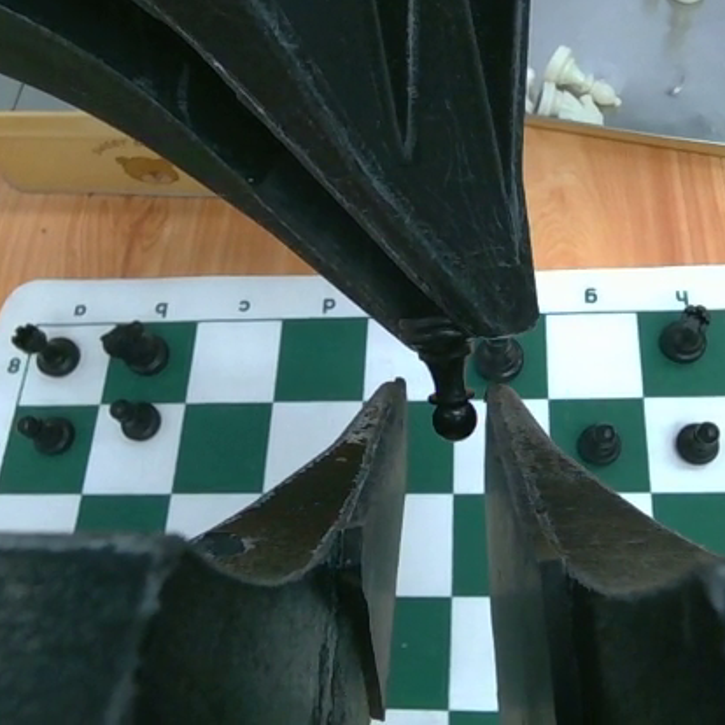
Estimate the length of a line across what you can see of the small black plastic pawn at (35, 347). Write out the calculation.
True span ≈ 2.6 cm
Edge pixels: (13, 339), (75, 363)
Apparent span = √((75 - 13)² + (363 - 339)²) = 66 px
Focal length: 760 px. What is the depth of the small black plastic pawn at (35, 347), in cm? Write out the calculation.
Depth = focal length · true span / apparent span = 760 · 2.6 / 66 = 29.9 cm
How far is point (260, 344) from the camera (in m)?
0.32
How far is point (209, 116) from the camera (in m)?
0.13
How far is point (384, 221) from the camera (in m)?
0.12
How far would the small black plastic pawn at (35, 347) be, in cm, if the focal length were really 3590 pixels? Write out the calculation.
Depth = focal length · true span / apparent span = 3590 · 2.6 / 66 = 141.4 cm
